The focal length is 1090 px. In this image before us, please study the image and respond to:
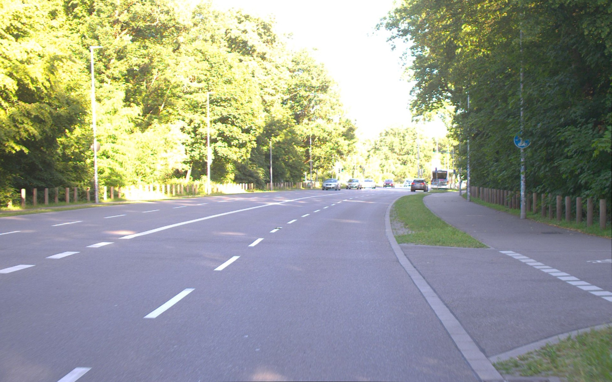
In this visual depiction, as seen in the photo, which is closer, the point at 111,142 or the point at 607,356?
the point at 607,356

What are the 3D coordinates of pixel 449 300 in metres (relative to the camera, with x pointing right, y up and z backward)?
(1.81, -1.40, -13.55)

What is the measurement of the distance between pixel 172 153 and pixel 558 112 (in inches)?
1856

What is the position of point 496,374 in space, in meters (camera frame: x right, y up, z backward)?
(1.52, -1.46, -8.60)

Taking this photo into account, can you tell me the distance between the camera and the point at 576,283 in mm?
15227

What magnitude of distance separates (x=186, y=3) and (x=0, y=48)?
33491 millimetres

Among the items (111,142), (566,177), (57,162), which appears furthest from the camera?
(111,142)

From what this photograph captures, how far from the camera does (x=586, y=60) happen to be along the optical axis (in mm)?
33786

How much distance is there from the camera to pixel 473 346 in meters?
9.93

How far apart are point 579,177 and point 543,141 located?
2897mm

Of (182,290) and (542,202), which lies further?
(542,202)

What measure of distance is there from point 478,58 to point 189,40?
35332 millimetres

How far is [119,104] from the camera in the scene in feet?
222

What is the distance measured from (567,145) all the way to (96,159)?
33.7 metres

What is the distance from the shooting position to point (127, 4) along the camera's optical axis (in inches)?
2903

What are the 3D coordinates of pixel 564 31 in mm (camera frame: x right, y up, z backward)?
(7690, 4559, -32252)

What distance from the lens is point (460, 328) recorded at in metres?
11.1

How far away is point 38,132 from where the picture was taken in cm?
4439

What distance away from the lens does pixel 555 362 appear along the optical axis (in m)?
9.11

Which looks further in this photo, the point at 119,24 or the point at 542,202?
the point at 119,24

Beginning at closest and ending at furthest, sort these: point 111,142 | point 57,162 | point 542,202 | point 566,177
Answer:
point 566,177
point 542,202
point 57,162
point 111,142

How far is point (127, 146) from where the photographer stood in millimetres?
69887

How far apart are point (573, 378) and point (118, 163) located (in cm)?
6076
